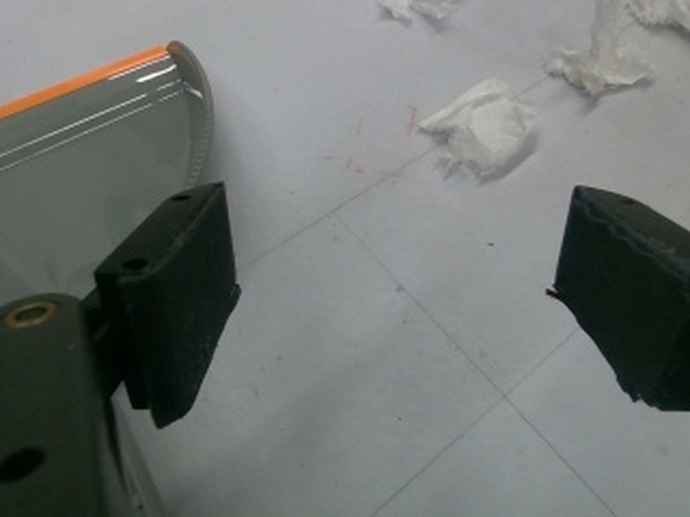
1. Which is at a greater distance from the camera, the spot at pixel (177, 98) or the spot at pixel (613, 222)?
the spot at pixel (177, 98)
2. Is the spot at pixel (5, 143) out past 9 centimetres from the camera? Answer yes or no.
yes
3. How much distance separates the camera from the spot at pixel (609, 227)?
8.4 centimetres
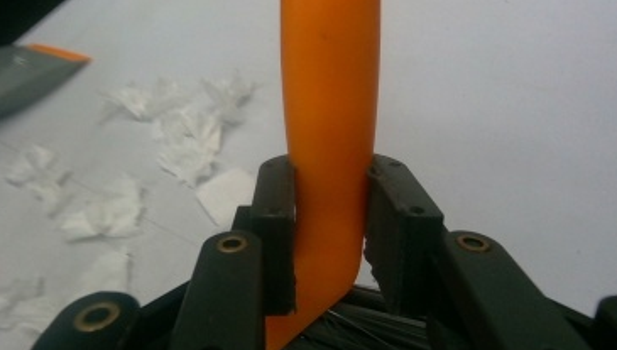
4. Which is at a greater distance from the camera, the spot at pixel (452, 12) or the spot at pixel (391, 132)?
the spot at pixel (452, 12)
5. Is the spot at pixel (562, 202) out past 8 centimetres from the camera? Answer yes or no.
yes
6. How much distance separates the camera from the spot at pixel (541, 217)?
18.0 centimetres
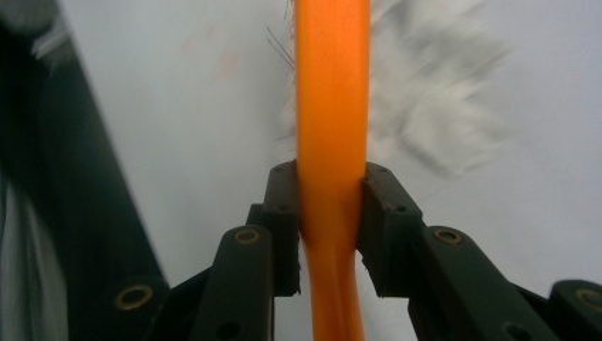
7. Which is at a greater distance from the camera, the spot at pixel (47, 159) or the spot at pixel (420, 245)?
the spot at pixel (47, 159)
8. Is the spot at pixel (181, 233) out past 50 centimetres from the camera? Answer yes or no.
no
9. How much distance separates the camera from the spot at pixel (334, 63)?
8.6 centimetres
